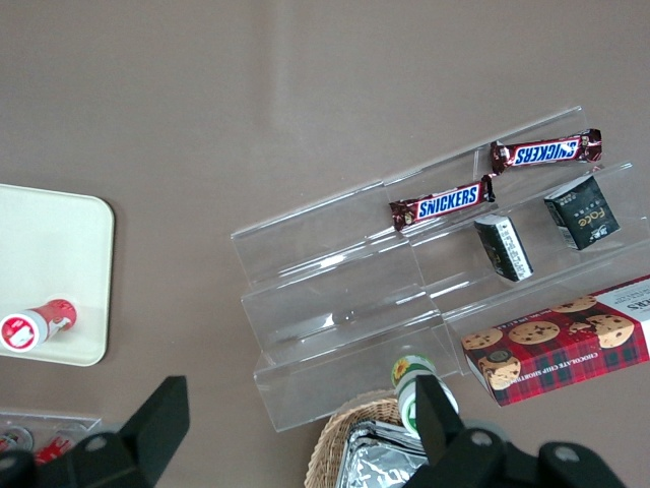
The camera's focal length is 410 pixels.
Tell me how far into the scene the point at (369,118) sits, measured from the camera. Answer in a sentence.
The depth of the point at (369,118) is 22.3 inches.
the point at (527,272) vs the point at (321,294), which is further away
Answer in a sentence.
Of the point at (527,272) and the point at (321,294), the more remote from the camera is the point at (321,294).
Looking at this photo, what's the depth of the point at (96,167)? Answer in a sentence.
The camera is separated from the point at (96,167) by 22.7 inches.
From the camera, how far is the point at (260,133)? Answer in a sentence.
The picture puts the point at (260,133) at a depth of 22.4 inches.
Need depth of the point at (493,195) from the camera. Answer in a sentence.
The depth at the point at (493,195) is 20.8 inches.
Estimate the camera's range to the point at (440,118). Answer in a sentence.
The distance from the camera to the point at (440,118) is 22.3 inches.
